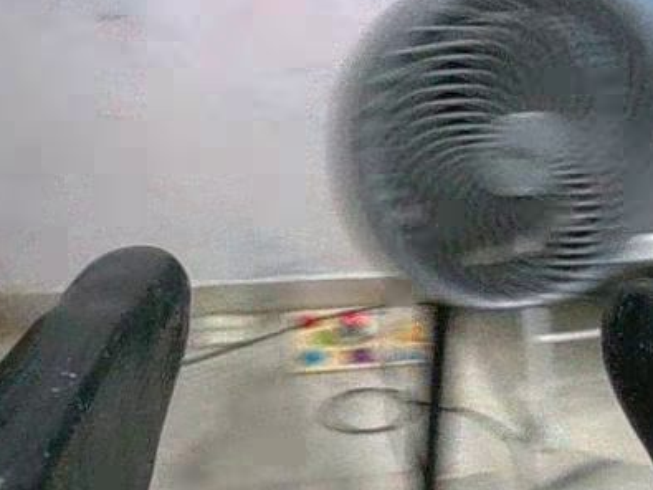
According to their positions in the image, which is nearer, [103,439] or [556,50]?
[103,439]

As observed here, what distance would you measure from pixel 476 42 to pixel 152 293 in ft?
1.42

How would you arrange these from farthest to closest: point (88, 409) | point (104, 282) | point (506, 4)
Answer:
point (506, 4) → point (104, 282) → point (88, 409)

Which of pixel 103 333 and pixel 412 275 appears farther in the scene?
pixel 412 275

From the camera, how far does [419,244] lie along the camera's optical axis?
513 millimetres

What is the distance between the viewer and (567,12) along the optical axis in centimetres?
47.1

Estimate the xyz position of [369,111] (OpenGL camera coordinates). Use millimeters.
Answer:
(31, 94, -477)

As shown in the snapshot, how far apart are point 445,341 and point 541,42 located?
319mm

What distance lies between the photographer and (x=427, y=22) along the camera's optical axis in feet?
1.52

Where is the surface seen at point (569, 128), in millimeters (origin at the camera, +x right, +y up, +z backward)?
(182, 87, -495)

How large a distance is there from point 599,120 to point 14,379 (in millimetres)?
504

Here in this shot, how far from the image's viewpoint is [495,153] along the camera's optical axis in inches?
19.45

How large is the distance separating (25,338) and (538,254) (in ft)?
1.63

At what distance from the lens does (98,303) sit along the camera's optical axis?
3.13 inches

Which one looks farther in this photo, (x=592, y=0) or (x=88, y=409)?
(x=592, y=0)

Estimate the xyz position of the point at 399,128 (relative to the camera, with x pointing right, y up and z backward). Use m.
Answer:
(0.053, 0.084, -0.487)

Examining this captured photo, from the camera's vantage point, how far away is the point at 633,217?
52.2 centimetres

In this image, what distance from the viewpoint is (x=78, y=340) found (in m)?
0.07

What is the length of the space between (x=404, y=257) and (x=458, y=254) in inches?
1.84

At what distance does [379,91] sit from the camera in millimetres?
473

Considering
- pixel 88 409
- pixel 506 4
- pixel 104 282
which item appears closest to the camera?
pixel 88 409

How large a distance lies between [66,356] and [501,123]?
458 millimetres

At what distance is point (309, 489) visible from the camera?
3.313 feet
